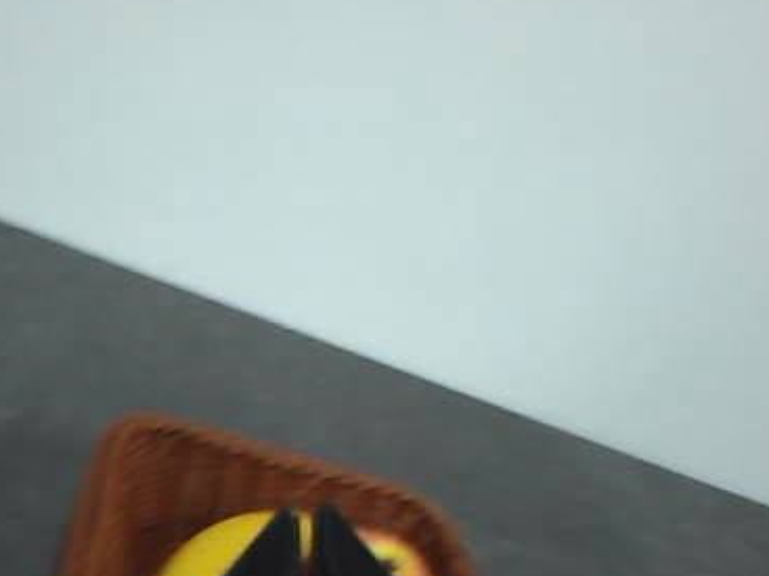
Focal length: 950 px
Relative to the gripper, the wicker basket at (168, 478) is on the left.
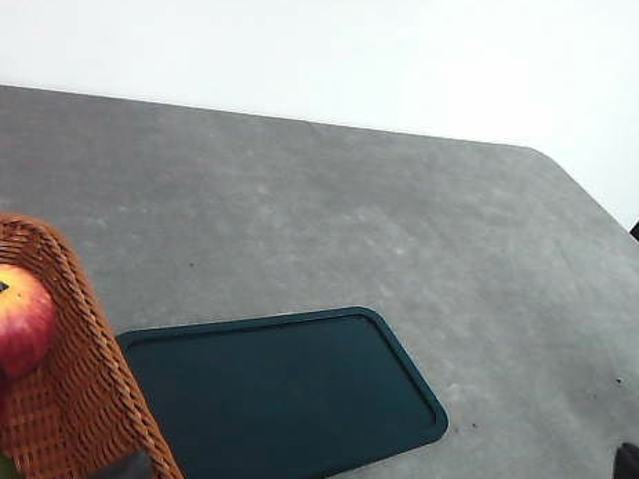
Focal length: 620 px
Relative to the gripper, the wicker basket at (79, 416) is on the left.
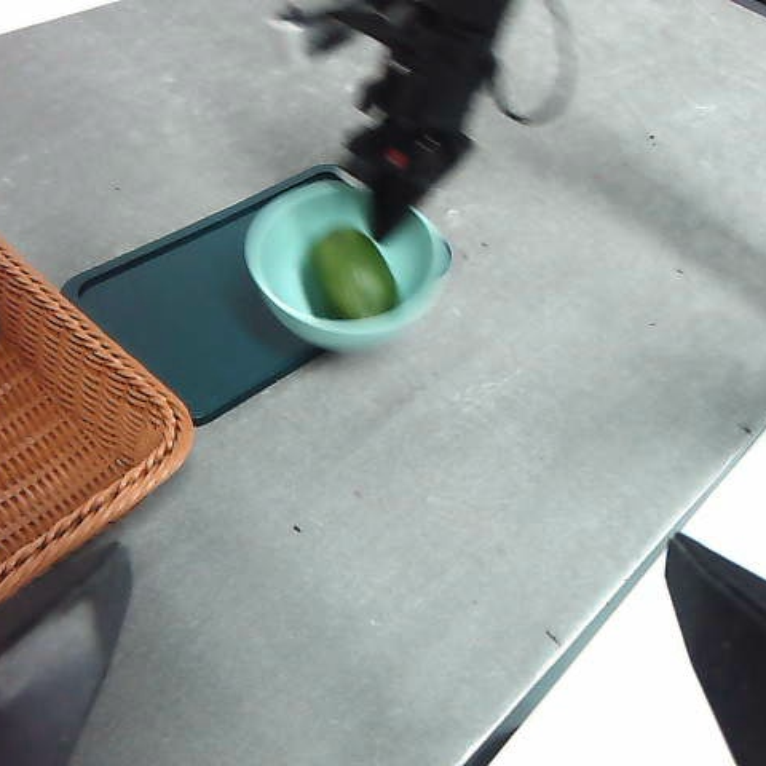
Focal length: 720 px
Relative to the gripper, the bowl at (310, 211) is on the left.
